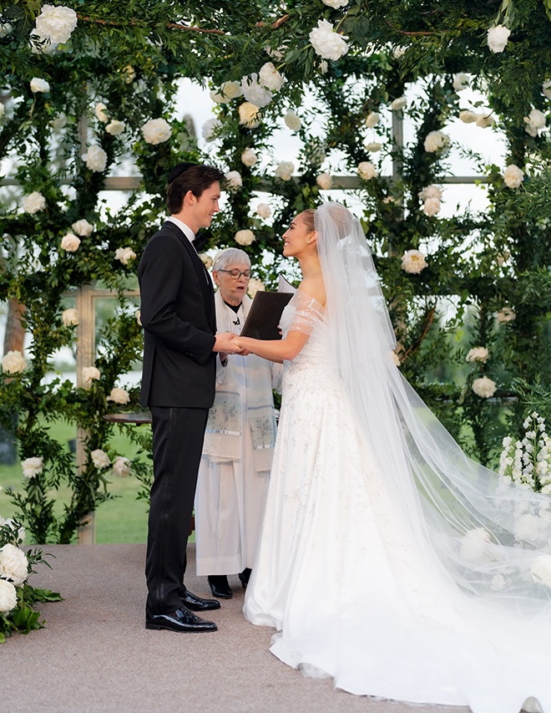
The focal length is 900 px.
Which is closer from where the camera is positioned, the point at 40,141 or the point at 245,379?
the point at 245,379

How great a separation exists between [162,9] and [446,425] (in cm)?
307

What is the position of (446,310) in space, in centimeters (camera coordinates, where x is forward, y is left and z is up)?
(571, -108, 29)

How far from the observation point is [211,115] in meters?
5.78

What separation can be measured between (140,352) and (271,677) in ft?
10.1

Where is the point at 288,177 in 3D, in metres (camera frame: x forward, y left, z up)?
(5.62, -0.08, 1.11)

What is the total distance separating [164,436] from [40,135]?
2975 mm

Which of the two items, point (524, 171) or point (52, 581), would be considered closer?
point (52, 581)

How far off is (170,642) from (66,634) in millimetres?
445

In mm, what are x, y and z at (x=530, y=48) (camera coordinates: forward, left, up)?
(3779, -1065, 1283)

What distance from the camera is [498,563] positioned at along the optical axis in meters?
3.46

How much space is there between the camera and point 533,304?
5.54 m

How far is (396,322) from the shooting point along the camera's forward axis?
5625mm

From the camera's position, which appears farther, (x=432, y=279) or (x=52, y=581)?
(x=432, y=279)

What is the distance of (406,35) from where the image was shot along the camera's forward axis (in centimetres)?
378

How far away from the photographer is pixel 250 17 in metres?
3.77

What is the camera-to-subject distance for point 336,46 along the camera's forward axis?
3363 millimetres

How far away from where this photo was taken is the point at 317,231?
3703 mm

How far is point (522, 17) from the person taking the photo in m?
3.48

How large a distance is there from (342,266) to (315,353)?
1.24 ft

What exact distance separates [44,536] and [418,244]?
2.95 m
